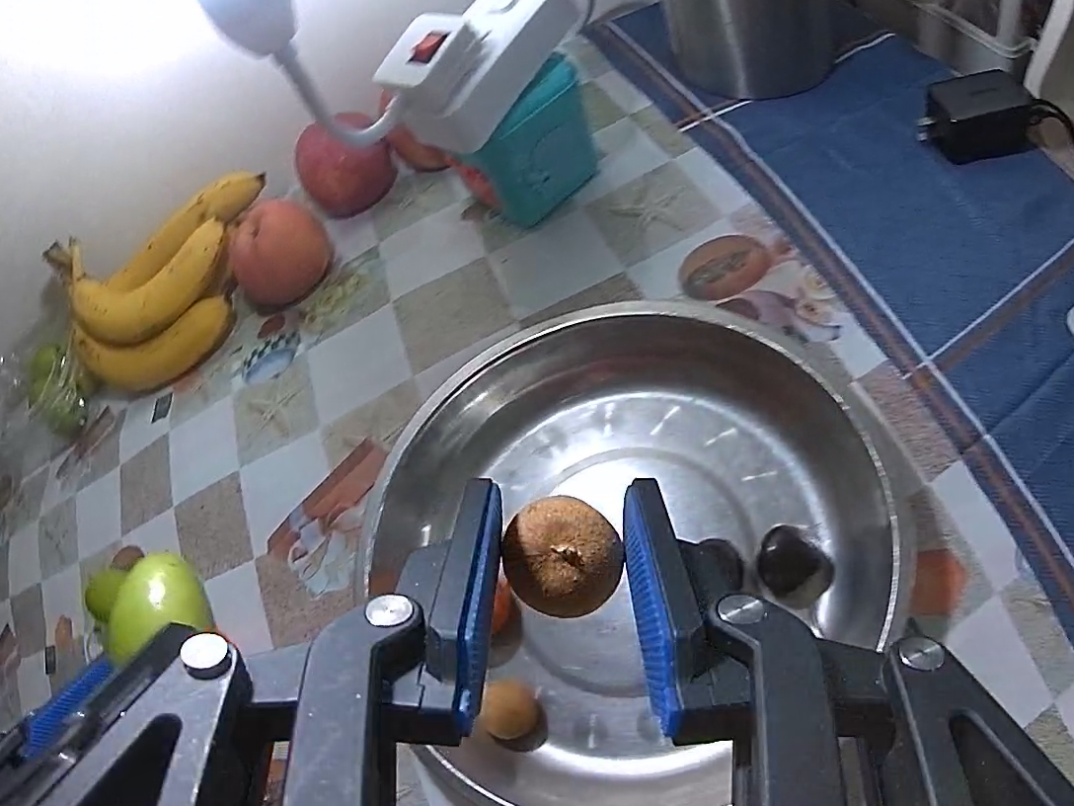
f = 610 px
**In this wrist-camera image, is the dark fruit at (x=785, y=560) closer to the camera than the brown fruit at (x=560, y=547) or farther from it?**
Farther

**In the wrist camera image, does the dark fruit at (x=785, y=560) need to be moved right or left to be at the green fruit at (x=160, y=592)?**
Left

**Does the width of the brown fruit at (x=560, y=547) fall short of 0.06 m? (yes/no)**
Yes

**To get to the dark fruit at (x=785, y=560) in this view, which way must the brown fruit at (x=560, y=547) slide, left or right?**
Right

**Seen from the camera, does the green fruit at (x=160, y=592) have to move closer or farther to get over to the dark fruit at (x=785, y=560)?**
Farther

